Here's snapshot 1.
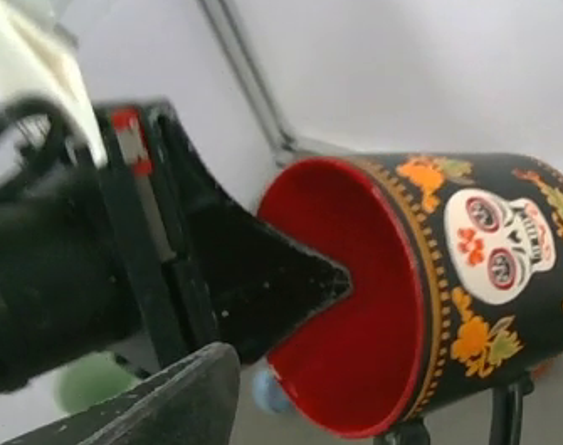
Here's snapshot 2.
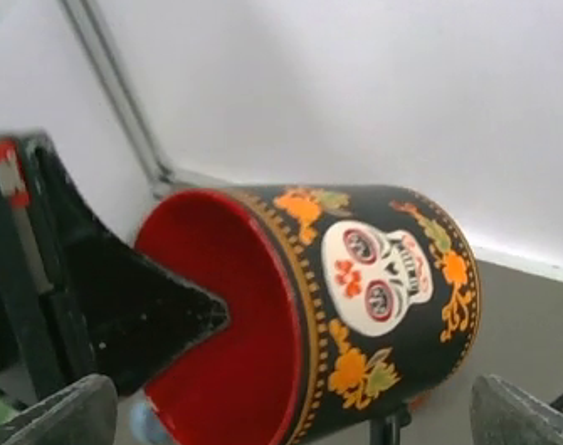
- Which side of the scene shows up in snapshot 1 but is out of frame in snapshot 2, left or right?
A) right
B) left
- B
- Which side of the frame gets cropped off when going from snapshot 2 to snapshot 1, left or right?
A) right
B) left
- A
